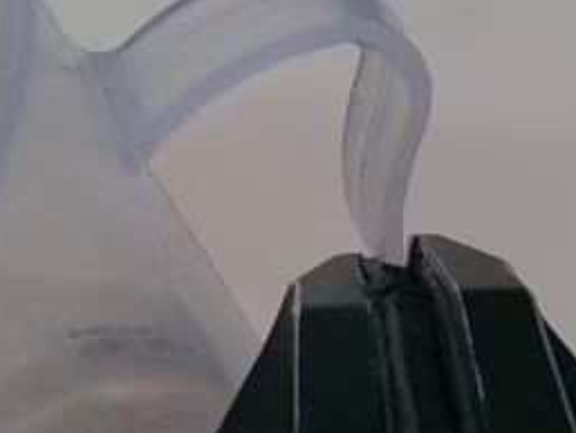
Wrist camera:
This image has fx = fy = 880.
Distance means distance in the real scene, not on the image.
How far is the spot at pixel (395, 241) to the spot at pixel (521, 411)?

approximately 3 cm

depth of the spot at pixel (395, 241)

approximately 9 cm

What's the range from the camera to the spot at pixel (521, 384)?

approximately 6 cm

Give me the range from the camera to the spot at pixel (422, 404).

approximately 6 cm

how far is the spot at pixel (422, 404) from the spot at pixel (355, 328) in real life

approximately 1 cm

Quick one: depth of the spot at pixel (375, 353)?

approximately 7 cm

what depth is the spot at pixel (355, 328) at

approximately 7 cm

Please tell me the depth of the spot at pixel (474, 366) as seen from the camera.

approximately 6 cm

